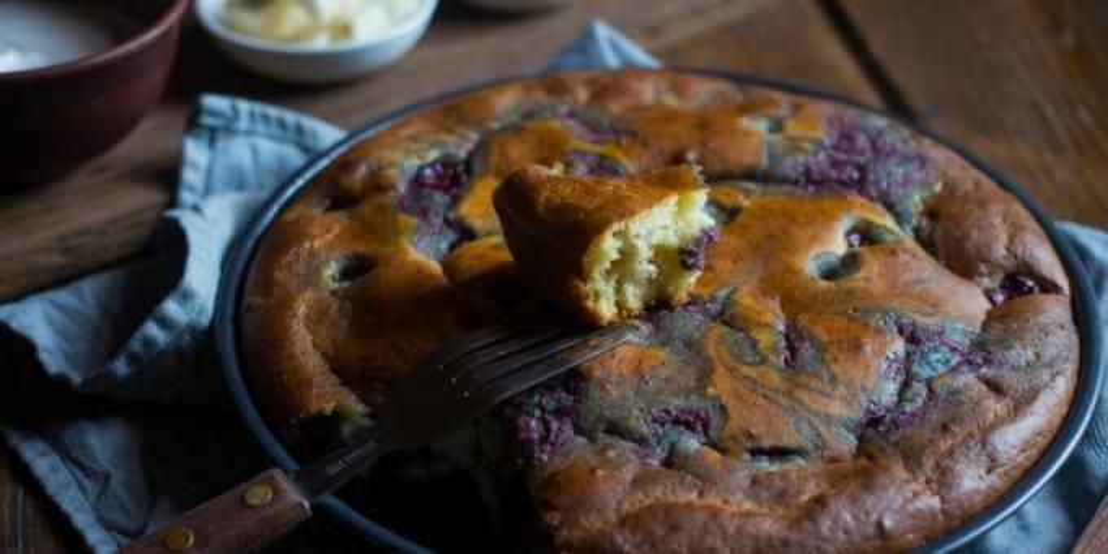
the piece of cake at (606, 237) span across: 4.0 centimeters
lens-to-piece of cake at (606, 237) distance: 55.2 centimeters
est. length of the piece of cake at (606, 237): 5.6 centimeters
